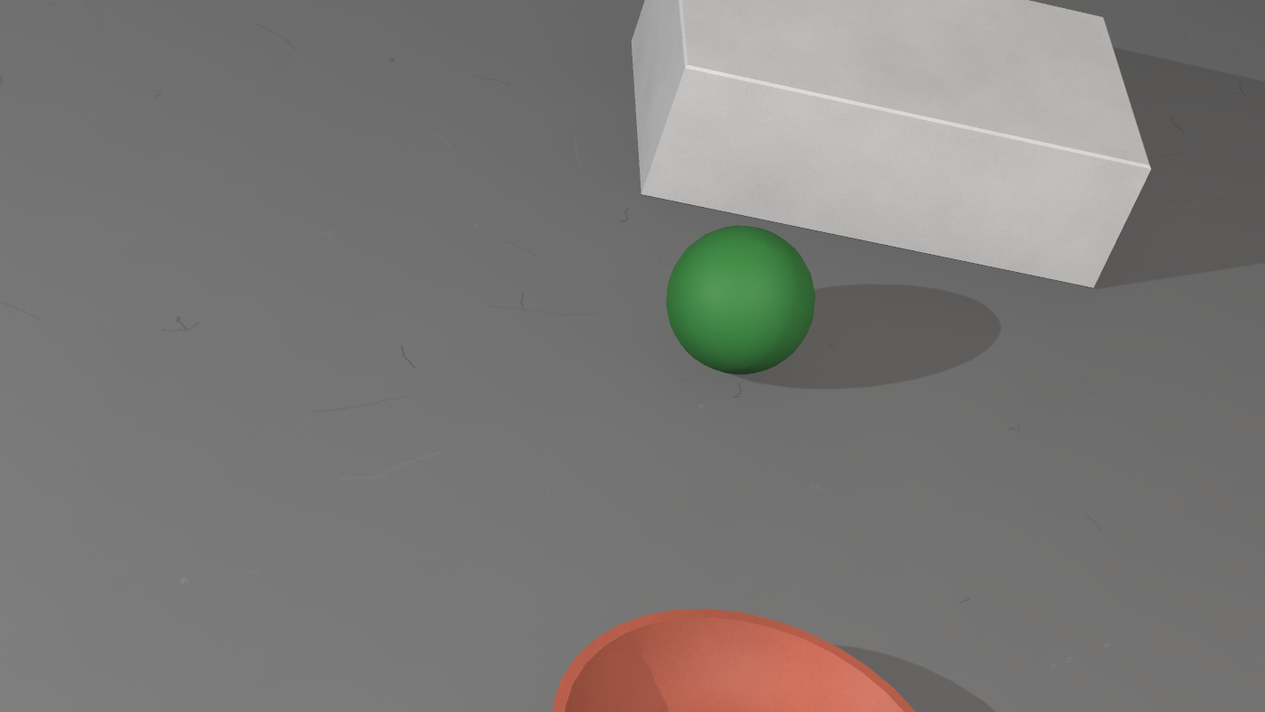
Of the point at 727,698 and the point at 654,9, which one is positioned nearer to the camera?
the point at 727,698

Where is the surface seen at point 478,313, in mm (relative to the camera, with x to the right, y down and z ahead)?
(-44, -12, 784)

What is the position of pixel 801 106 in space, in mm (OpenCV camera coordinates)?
(51, -76, 832)

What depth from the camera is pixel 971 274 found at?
86.9 centimetres

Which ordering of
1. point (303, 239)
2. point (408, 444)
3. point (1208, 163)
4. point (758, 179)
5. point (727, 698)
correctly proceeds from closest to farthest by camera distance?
point (727, 698), point (408, 444), point (303, 239), point (758, 179), point (1208, 163)

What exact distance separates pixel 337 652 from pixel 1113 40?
18.45 inches

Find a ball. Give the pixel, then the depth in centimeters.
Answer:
(740, 300), 76.6 centimeters

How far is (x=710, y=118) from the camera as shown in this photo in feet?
2.737

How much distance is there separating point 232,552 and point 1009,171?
29.4 cm

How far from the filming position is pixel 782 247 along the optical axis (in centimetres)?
77.6

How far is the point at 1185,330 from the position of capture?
0.879 meters

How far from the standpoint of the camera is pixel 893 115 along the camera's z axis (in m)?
0.836

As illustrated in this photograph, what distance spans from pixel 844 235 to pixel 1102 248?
8.3cm

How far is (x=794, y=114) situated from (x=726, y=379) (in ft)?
0.307

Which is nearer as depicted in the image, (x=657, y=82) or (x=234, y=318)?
(x=234, y=318)

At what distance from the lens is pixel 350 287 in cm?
77.7

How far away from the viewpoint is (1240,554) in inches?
31.34

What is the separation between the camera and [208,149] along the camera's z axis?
31.83 inches
